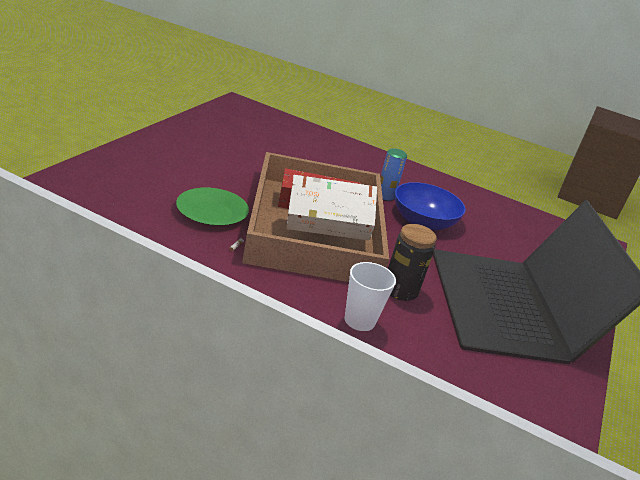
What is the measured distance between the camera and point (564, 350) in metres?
1.318

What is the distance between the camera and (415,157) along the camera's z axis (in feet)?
13.243

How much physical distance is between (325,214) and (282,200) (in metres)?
0.208

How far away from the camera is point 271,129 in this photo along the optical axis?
1.984 meters

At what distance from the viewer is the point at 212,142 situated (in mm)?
1828

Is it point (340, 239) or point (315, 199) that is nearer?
point (315, 199)

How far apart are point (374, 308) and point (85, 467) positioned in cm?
71.6

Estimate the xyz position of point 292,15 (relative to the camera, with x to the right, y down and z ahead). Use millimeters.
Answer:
(-209, -1708, 4953)

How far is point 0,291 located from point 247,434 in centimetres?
56.4

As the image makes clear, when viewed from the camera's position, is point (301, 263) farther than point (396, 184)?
No

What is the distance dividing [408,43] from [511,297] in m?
3.622

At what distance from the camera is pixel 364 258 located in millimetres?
1357

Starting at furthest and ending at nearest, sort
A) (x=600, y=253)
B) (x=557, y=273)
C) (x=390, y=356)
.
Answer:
1. (x=557, y=273)
2. (x=600, y=253)
3. (x=390, y=356)

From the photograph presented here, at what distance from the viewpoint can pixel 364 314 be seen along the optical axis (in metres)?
1.233

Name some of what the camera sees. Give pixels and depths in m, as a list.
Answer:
- cup (366,298): 1.207 m
- box (332,207): 1.412 m

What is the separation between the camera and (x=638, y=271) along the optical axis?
1.252 m

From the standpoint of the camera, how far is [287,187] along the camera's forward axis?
154.7 centimetres

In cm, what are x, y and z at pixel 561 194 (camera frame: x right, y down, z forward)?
(145.7, -27.5, 392.9)
